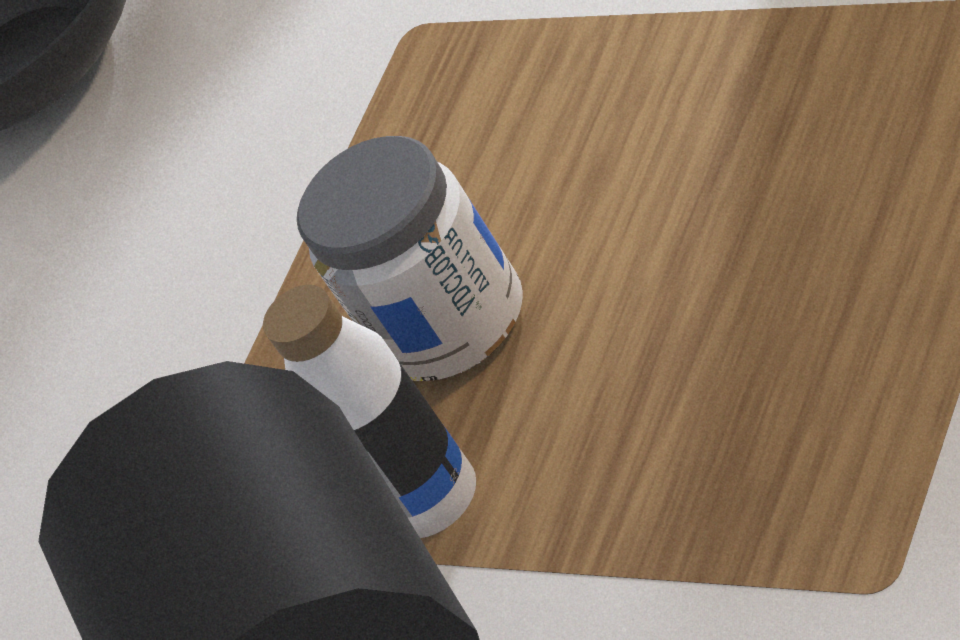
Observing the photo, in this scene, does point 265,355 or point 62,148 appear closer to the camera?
point 265,355

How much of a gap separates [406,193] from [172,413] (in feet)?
1.42

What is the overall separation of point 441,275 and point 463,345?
41 millimetres

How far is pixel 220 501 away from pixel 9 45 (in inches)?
33.94

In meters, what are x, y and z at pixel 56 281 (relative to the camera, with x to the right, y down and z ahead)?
(-0.213, -0.019, 1.533)

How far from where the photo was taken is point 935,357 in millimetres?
1254

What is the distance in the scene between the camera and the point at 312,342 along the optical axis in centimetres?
123.4

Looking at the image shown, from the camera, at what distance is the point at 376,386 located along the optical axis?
125.3cm

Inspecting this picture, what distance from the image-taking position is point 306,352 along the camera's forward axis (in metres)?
1.24

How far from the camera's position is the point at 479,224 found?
1.34 metres

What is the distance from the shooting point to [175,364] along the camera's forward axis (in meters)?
1.45

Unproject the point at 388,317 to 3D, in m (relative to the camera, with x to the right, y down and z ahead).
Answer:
(-0.040, -0.001, 1.333)

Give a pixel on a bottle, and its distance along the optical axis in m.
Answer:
[375, 405], 1.256 m

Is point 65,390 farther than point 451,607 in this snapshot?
Yes

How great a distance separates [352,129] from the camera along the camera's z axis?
4.957ft

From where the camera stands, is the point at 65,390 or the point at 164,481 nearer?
the point at 164,481

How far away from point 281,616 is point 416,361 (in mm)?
533

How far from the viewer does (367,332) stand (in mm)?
1262
